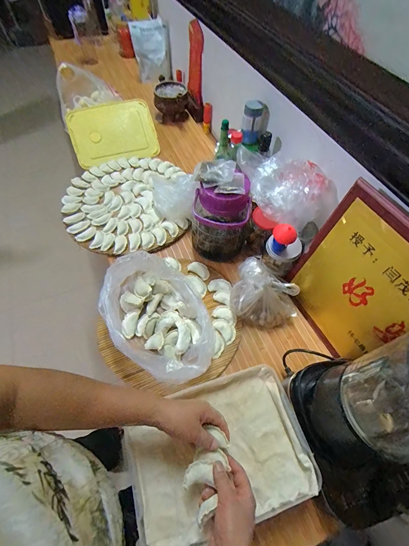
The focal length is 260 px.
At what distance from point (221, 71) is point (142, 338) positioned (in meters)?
1.08

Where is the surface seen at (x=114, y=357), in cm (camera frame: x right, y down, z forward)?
(-21.4, 19.9, 62.3)

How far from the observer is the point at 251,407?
515 millimetres

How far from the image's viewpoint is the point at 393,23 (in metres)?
0.40

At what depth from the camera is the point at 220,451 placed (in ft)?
1.42

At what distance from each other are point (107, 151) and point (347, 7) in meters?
0.85

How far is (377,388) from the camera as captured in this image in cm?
41.3

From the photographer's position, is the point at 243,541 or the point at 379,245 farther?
the point at 379,245

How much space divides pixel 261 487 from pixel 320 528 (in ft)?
0.49

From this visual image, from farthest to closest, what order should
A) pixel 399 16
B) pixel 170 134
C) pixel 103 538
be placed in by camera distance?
pixel 170 134 > pixel 399 16 > pixel 103 538

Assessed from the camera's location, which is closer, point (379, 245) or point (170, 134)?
point (379, 245)

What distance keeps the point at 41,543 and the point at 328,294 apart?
64.3 cm

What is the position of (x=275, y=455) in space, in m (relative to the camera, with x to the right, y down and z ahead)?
(0.130, 0.332, 0.479)

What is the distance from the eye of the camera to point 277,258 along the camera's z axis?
66.6cm

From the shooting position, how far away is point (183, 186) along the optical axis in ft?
2.38

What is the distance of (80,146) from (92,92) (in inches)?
11.94

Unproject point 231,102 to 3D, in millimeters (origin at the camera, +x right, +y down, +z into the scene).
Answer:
(119, -737, 1136)

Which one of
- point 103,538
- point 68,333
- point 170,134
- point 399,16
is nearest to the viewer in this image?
point 103,538

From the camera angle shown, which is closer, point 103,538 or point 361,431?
point 103,538

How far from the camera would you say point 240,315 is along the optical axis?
66.0cm

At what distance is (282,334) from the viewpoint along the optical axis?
2.152 feet

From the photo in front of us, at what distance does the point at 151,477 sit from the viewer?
45.5 cm

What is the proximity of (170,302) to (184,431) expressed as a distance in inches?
12.82
